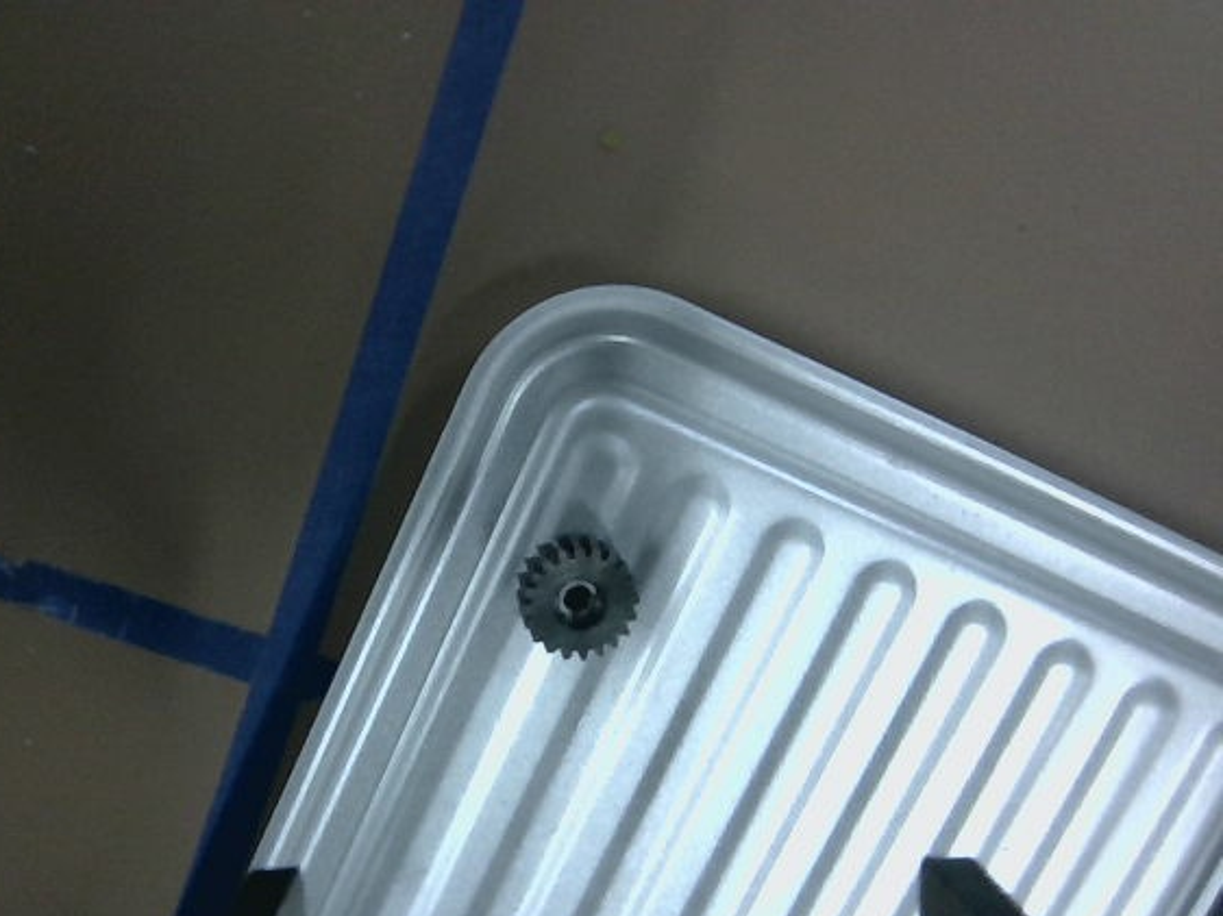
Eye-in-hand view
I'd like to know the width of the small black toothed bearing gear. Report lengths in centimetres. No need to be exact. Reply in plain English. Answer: To grasp the small black toothed bearing gear, the gripper must open about 2 cm.
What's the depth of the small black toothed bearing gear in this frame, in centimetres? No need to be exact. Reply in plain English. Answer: The estimated depth of the small black toothed bearing gear from the camera is 19 cm.
